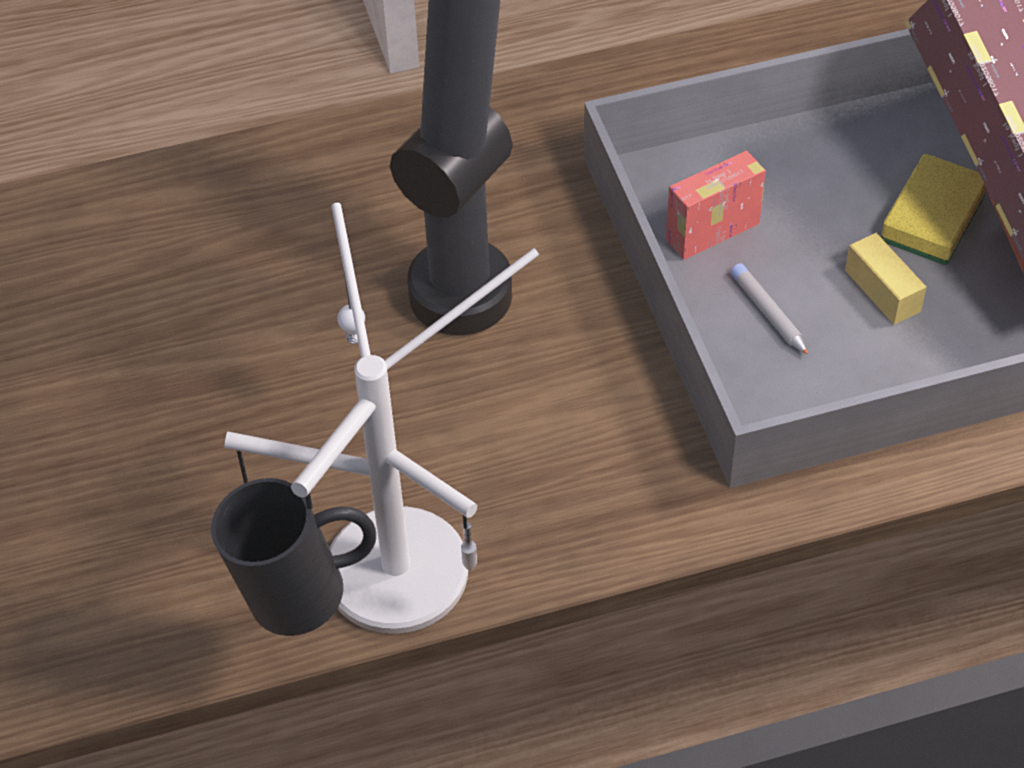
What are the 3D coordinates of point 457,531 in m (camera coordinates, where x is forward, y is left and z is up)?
(1.615, 0.045, -0.122)

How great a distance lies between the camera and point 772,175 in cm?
184.8

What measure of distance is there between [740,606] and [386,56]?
3.507 ft

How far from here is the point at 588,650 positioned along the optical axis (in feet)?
7.74

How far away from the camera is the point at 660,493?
64.32 inches

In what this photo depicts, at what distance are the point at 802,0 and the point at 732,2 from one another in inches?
4.31

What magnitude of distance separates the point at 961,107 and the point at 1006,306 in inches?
7.60

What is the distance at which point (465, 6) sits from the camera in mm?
1439

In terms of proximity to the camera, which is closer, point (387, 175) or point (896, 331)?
point (896, 331)

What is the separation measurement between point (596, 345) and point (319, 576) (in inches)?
17.55

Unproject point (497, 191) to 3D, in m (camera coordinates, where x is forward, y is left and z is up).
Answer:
(1.847, 0.014, 0.182)

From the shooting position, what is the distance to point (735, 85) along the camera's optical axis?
6.041ft

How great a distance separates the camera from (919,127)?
74.09 inches

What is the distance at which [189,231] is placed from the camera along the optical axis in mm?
1825

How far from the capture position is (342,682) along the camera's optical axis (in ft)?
5.11

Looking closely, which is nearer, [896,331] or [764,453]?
[764,453]

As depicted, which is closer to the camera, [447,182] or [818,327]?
[447,182]
